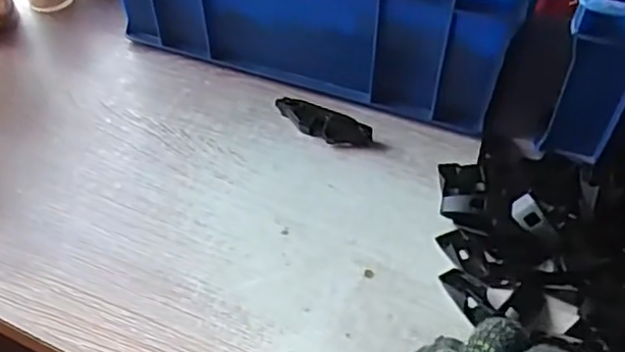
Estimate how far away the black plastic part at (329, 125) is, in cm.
49.2
